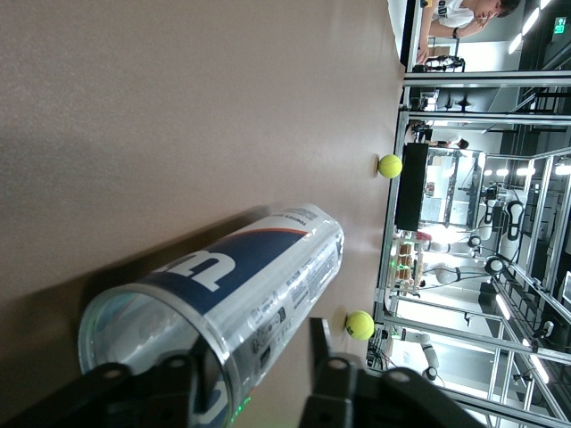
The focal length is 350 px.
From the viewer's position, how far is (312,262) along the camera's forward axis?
0.220 meters

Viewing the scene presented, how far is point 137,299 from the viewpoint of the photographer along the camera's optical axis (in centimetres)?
16.2

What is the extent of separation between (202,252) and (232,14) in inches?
6.19

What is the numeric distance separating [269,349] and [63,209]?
103 millimetres

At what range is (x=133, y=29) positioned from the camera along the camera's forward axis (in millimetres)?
153

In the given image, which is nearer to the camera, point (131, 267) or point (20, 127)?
point (20, 127)

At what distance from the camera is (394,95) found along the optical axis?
1.195 metres

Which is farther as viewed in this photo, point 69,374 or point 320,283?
point 320,283

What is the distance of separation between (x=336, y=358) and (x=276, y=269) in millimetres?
69

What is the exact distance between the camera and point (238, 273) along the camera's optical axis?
160 mm

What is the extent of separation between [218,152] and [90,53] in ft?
0.330

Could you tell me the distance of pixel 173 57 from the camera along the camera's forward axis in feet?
0.585

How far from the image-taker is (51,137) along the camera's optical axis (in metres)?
0.125

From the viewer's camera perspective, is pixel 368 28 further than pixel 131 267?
Yes

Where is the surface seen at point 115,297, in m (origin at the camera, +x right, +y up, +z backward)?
(-0.069, -0.032, -0.137)

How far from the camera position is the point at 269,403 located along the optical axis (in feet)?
1.272

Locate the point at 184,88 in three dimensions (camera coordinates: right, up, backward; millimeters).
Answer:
(-57, 71, -189)

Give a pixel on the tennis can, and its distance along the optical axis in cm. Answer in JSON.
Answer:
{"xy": [224, 299], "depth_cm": 14.1}
